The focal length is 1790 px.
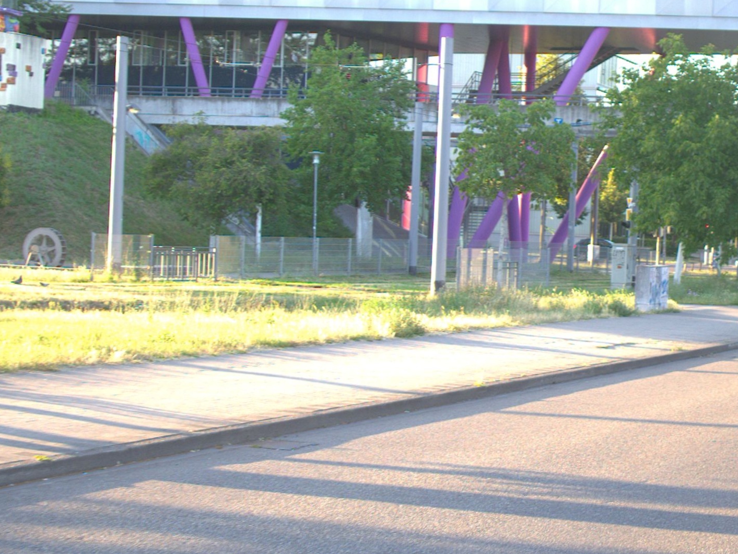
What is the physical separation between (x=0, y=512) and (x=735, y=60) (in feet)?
156

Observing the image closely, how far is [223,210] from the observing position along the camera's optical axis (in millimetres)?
61924

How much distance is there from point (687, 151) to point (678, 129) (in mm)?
1071

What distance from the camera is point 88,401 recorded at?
14482 mm

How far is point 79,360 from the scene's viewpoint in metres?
17.9

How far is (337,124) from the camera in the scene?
216ft

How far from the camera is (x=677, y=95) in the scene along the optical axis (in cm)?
5603

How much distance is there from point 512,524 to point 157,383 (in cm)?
708

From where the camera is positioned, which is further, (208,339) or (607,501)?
(208,339)

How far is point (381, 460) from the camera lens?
12668 mm

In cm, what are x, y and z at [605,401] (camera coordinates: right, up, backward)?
(238, -124, -1799)

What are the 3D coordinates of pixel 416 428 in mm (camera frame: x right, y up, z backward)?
(395, -1242, -14801)

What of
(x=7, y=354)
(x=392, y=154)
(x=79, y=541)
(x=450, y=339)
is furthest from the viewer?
(x=392, y=154)

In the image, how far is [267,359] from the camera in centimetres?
1940

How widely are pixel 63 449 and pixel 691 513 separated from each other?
4147 millimetres

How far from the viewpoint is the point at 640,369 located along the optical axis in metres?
22.8

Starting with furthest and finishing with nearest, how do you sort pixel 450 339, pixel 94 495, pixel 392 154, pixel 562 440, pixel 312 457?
pixel 392 154
pixel 450 339
pixel 562 440
pixel 312 457
pixel 94 495

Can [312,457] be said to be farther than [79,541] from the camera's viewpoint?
Yes

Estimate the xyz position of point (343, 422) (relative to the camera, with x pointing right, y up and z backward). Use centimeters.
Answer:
(-21, -122, -1515)

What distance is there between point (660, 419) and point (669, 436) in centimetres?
146

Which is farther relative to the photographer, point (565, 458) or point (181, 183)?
point (181, 183)

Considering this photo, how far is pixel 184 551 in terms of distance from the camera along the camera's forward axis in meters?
8.81

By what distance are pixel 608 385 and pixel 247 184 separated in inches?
1577
